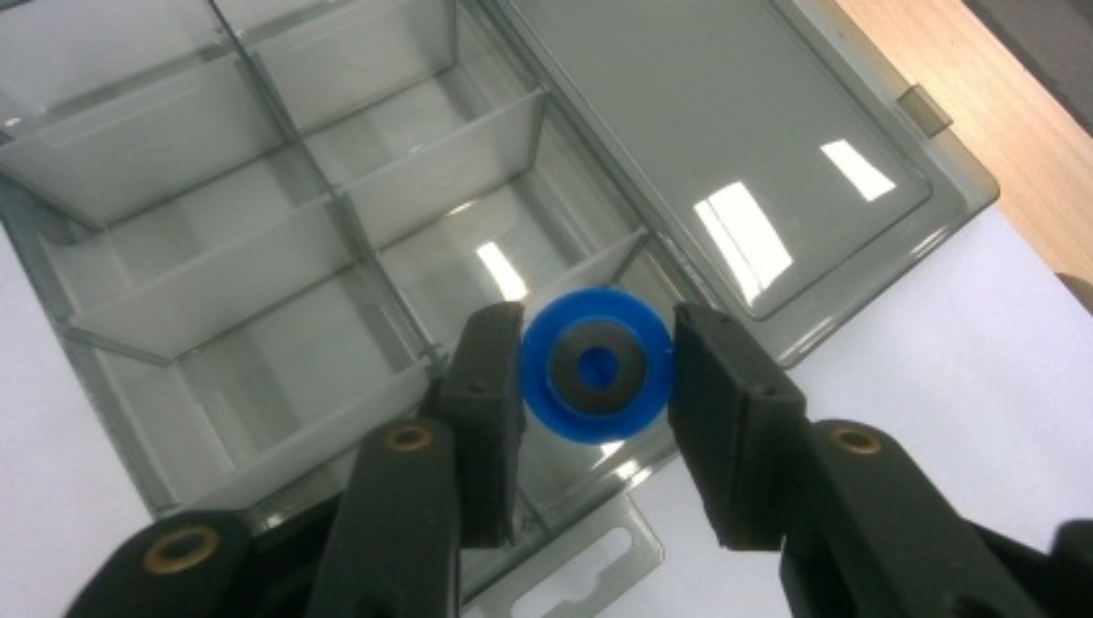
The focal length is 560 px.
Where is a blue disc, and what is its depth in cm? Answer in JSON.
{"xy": [594, 418], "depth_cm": 8.9}
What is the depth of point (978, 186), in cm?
20.2
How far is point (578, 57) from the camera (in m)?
0.20
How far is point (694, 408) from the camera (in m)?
0.08
